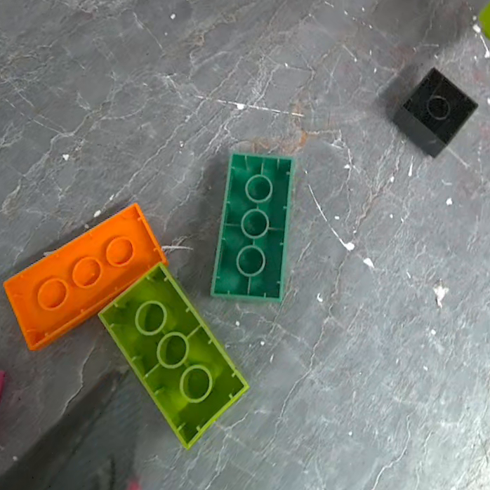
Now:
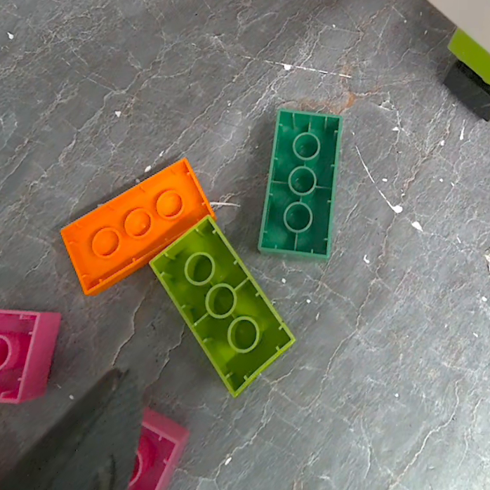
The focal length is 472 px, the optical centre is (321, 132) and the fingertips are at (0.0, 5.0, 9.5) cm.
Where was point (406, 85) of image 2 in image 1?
[357, 123]
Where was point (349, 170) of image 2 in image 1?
[302, 208]
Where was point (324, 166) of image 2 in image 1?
[277, 207]
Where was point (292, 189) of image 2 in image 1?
[245, 232]
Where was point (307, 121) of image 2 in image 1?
[260, 162]
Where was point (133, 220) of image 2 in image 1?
[81, 268]
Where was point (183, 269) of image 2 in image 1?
[134, 319]
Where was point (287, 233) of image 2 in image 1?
[240, 277]
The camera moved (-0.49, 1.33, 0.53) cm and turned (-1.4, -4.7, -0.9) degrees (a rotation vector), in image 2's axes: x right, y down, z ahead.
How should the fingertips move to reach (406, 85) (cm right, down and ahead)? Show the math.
Same point in image 1: (357, 123)
Lens distortion: small, but non-square pixels can throw off triangulation
Estimated depth ≈ 25.9 cm
Right of the camera ≈ 4.7 cm
Down from the camera ≈ -2.4 cm
From the fingertips = (right, down, depth) - fingertips = (4.7, -2.4, 25.9) - (0.0, 5.0, 9.5) = (4.7, -7.4, 16.4) cm
Would the fingertips close on that exact spot? no
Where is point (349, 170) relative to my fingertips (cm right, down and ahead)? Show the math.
Same point in image 1: (302, 208)
Lens distortion: small, but non-square pixels can throw off triangulation
Estimated depth ≈ 24.3 cm
Right of the camera ≈ 1.5 cm
Down from the camera ≈ 1.8 cm
From the fingertips = (right, down, depth) - fingertips = (1.5, 1.8, 24.3) - (0.0, 5.0, 9.5) = (1.5, -3.2, 14.8) cm
Would the fingertips close on that exact spot? no
